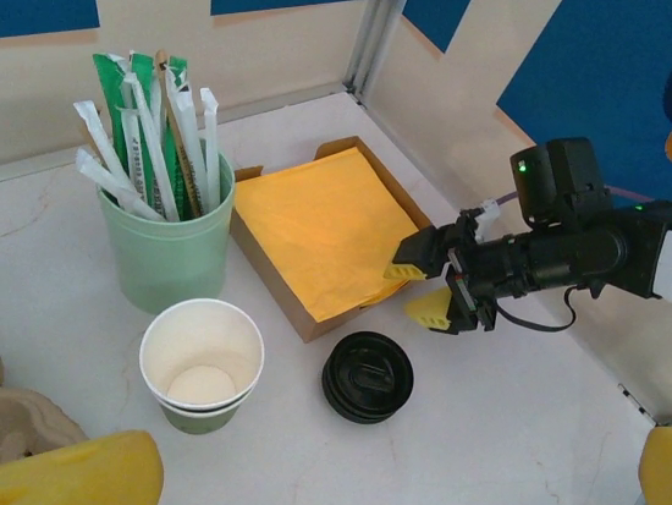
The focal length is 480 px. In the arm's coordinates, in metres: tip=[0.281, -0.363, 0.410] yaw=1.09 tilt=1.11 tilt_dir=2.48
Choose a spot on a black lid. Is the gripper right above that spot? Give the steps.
Black lid: pixel (368, 375)
Going straight down, the gripper lands: below the image
Offset right in the image ≈ 0.098 m
Offset up in the image ≈ 0.183 m
Image right, in the arm's axes = (cos(yaw), sin(yaw)) = (cos(1.09), sin(1.09)) = (0.462, 0.887)
Image up, in the arm's axes = (-sin(yaw), cos(yaw)) = (-0.887, 0.462)
Move = offset right × image right + offset up × image up = 0.098 × (0.462, 0.887) + 0.183 × (-0.887, 0.462) = (-0.117, 0.171) m
Target = tip + move = (0.281, -0.363) + (-0.117, 0.171) = (0.164, -0.192) m
Length of the move = √((-0.117)² + 0.171²) = 0.207 m
Lined up (within 0.02 m)? 0.207 ≥ 0.02, so no
